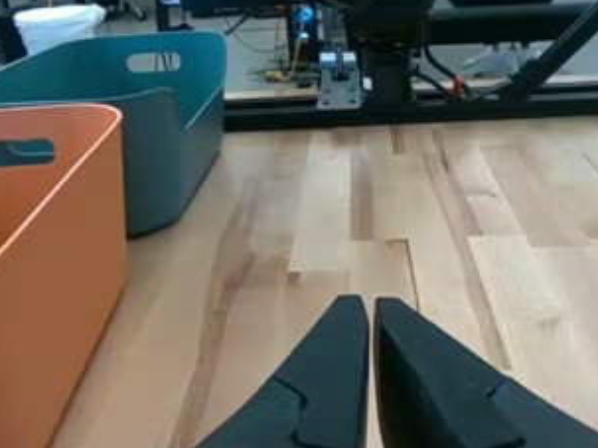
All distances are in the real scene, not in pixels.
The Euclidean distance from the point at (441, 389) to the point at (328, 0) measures 49.0 cm.
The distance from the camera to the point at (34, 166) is 45.3 cm.
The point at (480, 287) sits 41.8 cm from the camera.
